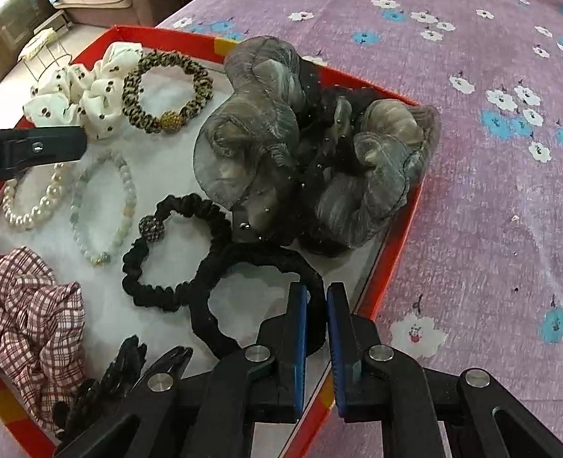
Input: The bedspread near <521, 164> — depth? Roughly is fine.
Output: roughly 16cm
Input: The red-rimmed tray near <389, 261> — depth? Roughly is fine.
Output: roughly 12cm
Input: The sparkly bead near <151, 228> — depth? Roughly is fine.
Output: roughly 15cm
